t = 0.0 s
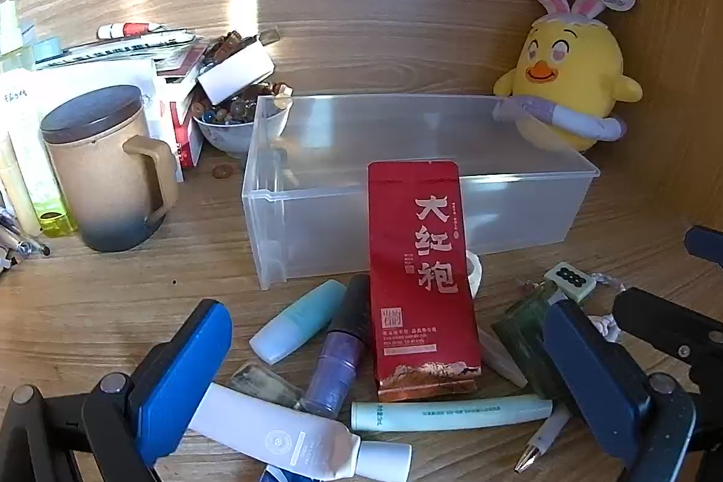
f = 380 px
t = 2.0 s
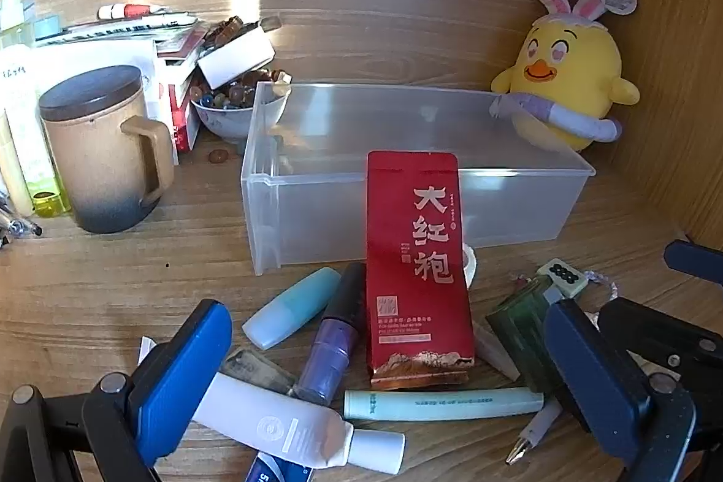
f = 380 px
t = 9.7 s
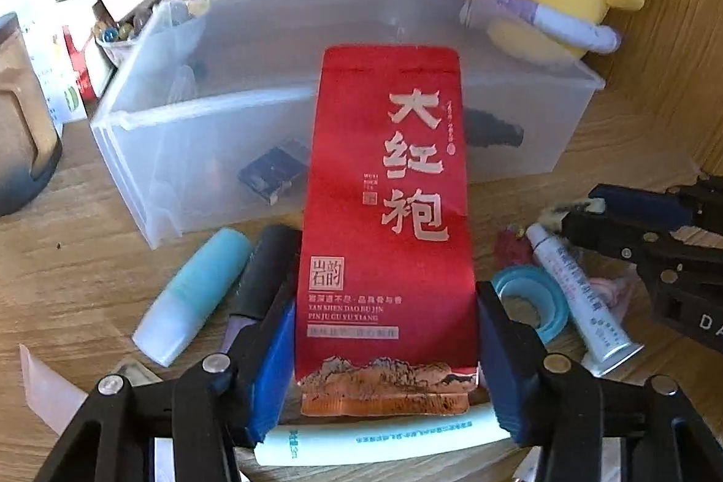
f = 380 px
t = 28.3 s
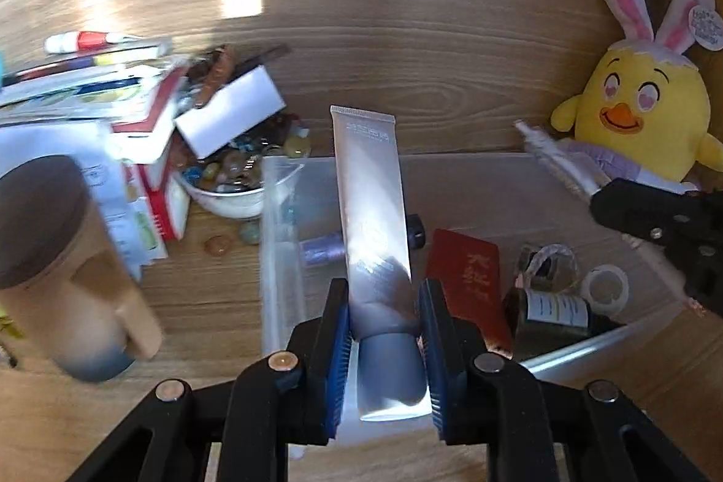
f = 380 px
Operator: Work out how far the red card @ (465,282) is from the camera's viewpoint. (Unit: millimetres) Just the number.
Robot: 251
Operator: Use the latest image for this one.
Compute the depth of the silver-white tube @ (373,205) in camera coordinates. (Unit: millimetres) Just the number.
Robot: 133
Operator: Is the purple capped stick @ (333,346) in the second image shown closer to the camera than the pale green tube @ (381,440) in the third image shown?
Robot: No
